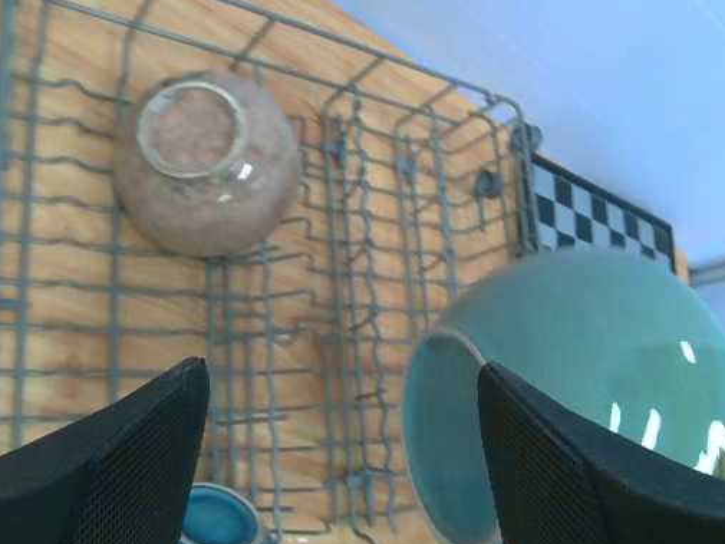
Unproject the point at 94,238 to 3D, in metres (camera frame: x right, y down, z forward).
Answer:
(-0.187, -0.023, 0.424)

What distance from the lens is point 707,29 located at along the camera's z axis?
0.587 meters

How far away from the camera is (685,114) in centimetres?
69.0

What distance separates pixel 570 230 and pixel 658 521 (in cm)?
71.3

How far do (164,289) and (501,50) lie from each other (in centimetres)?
42.6

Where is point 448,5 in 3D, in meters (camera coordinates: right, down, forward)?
(0.082, -0.257, 0.607)

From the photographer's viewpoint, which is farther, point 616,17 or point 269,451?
point 616,17

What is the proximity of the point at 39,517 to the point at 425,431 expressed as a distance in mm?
207

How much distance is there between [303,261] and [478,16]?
303 mm

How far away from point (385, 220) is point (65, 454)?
51.7 cm

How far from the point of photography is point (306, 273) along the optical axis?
52.3 centimetres

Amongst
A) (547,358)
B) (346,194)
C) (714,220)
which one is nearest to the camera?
(547,358)

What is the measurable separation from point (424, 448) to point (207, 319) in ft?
0.812

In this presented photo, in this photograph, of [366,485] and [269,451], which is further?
[366,485]

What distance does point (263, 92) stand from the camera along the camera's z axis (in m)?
0.413

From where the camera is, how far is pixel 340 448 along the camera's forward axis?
1.644ft

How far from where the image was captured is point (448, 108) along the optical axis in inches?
27.16

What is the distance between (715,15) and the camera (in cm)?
57.3

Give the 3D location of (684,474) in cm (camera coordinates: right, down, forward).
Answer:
(4.2, 2.7, 8.2)

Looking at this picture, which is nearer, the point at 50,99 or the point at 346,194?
the point at 50,99

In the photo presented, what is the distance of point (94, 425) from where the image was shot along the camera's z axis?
0.097 meters

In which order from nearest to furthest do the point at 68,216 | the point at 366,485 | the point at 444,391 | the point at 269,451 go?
the point at 444,391, the point at 68,216, the point at 269,451, the point at 366,485

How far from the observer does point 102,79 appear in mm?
456
